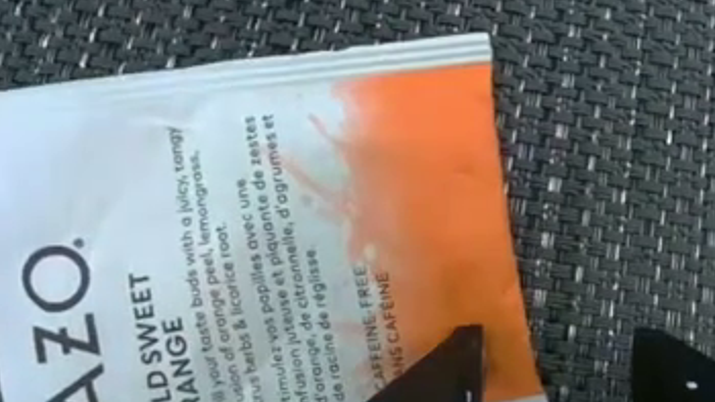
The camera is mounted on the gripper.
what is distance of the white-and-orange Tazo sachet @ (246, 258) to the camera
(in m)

Roughly 0.112 metres

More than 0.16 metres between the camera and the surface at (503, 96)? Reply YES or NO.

NO

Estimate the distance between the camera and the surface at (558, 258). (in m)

Roughly 0.110 metres

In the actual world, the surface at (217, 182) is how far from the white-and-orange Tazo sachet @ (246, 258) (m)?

Roughly 0.014 metres

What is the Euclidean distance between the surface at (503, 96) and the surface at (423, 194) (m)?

Roughly 0.024 metres

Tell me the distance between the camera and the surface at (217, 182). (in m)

Roughly 0.116 metres

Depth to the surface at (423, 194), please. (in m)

Roughly 0.114 metres

